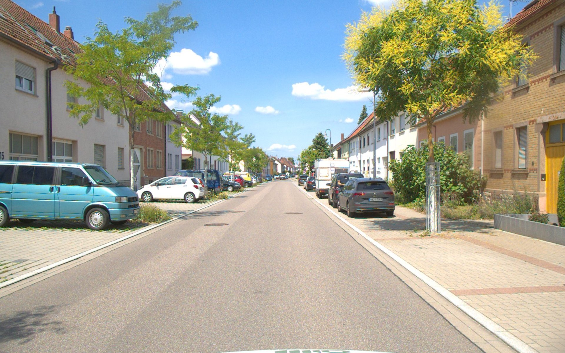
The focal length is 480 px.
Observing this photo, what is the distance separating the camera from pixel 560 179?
1194 centimetres

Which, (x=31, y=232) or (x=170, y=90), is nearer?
(x=31, y=232)

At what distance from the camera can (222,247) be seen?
34.3 feet

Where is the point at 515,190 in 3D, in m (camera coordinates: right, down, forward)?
(8.21, 0.56, 17.08)

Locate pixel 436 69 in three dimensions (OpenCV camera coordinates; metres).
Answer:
(4.24, -2.82, 13.47)

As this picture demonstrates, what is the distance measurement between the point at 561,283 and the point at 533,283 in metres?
0.38

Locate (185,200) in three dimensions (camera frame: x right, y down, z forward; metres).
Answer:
(-5.91, 1.49, 27.60)

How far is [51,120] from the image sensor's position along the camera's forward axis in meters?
24.2

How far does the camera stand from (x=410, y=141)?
34775 millimetres

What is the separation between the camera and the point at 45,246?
10.4m

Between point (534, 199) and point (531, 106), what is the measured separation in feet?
10.6

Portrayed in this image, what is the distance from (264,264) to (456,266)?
132 inches

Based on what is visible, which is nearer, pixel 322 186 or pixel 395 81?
pixel 395 81

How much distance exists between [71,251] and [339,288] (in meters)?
6.17

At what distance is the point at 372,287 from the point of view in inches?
266

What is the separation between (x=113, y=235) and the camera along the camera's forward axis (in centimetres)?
1262

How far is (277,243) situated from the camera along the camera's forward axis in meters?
11.1

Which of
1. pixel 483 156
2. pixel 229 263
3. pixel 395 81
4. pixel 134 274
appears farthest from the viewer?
pixel 483 156

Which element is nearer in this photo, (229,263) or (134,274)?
(134,274)

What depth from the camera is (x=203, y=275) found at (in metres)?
7.27

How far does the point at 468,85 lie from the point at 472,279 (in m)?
7.50

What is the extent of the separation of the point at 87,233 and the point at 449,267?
954cm

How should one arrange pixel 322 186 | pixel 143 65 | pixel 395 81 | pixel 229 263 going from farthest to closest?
pixel 322 186
pixel 143 65
pixel 395 81
pixel 229 263
